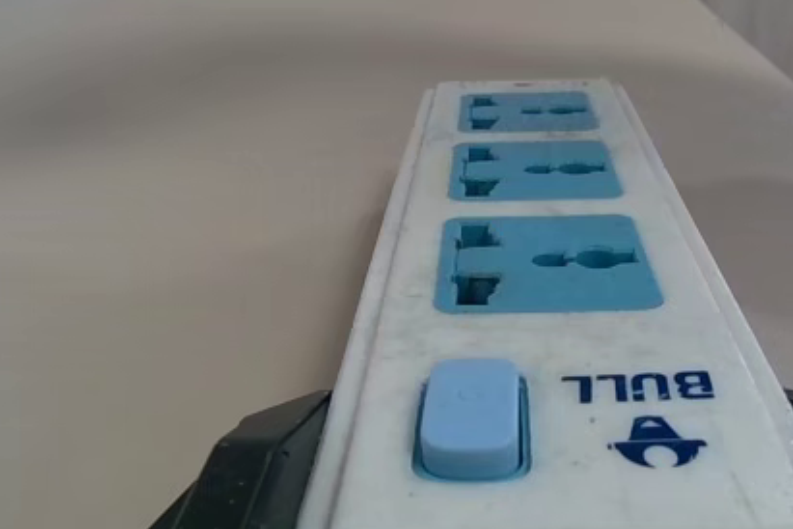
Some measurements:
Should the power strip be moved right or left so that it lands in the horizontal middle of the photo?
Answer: left
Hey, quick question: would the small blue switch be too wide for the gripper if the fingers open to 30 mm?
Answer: no
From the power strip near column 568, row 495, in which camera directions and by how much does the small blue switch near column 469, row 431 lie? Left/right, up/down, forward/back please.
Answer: 10 mm left; 6 mm up; 3 mm forward
